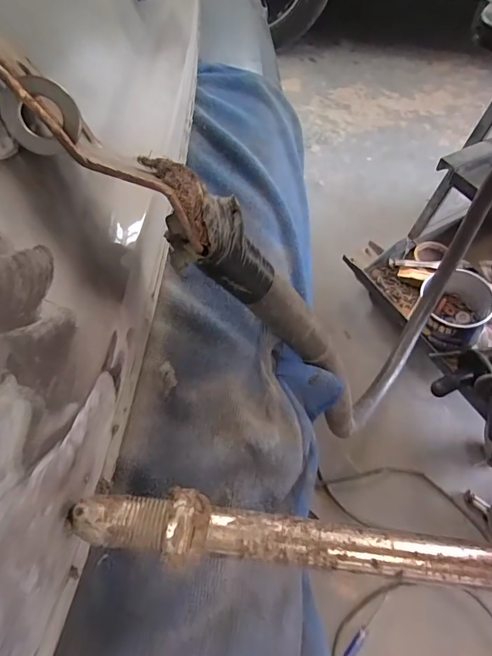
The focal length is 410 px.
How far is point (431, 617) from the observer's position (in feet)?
2.30

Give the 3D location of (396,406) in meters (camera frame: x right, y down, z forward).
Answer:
(0.329, 0.163, 0.885)

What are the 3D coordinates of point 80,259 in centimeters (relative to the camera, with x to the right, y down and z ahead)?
(-6.4, -2.8, 16.3)

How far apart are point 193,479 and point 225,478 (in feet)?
0.05

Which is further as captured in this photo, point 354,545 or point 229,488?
point 229,488

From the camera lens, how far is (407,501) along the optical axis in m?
0.78

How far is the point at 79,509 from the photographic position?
0.14m

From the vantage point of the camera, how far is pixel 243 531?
0.14 metres

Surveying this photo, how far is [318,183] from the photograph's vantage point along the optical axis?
1.25 m

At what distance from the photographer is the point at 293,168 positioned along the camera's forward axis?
1.082 ft

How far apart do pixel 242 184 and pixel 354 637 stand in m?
0.73

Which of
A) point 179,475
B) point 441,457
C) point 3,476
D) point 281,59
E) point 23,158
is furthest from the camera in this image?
point 281,59

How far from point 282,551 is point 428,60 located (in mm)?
2073

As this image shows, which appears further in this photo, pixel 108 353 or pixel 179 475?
pixel 179 475

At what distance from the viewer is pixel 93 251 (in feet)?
0.56

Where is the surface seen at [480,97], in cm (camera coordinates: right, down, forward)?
(93.8, -92.4, 147.8)

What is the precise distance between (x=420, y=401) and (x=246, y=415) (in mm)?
788

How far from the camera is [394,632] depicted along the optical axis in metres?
0.70

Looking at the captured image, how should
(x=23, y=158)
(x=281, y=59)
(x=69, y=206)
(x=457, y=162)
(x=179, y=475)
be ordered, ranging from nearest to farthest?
(x=23, y=158), (x=69, y=206), (x=179, y=475), (x=457, y=162), (x=281, y=59)

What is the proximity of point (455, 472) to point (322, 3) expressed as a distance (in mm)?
1701

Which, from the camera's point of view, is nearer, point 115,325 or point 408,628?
point 115,325

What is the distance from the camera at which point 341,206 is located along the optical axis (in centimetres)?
117.6

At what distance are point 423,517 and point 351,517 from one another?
0.426 ft
